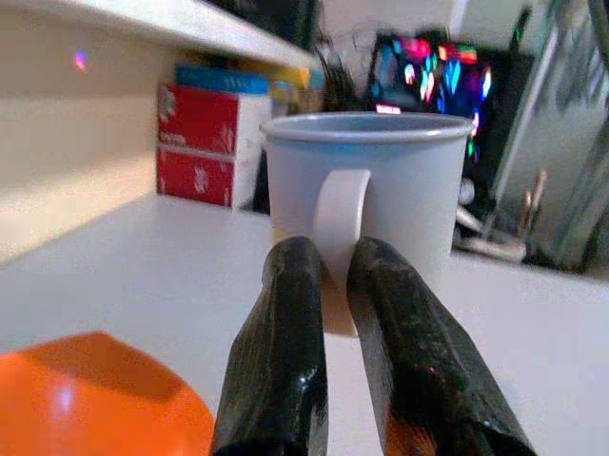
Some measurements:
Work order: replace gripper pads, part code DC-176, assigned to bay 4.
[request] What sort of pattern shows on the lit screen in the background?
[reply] Bright multicoloured streaks on black
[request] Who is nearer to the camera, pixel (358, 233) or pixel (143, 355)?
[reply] Pixel (358, 233).
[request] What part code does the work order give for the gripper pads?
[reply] The part code for the gripper pads is DC-176.
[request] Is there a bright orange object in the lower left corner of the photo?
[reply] Yes, there is.
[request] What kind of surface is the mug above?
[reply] It is above a smooth, pale tabletop.
